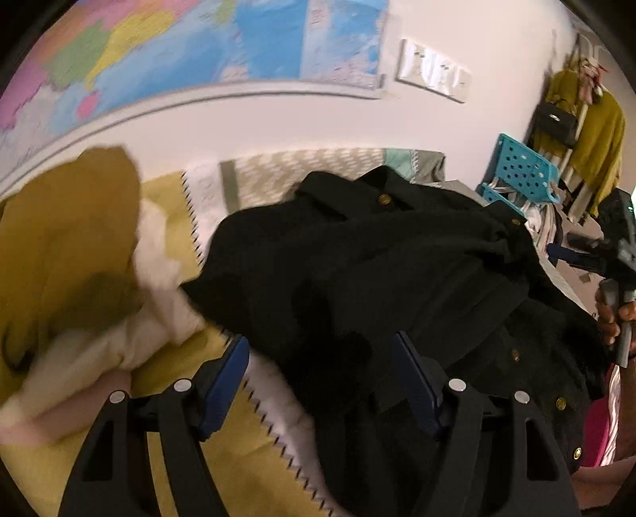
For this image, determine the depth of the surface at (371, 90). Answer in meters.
That's 0.332 m.

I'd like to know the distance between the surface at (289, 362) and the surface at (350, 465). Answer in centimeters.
Estimated: 8.2 cm.

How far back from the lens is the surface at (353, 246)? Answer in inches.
I'd say 8.6 in.

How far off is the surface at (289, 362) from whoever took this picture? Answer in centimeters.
I'd say 15.7 cm.

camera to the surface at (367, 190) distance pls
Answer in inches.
The surface at (367, 190) sits about 12.4 in away.

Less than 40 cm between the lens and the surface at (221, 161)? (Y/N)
Y.

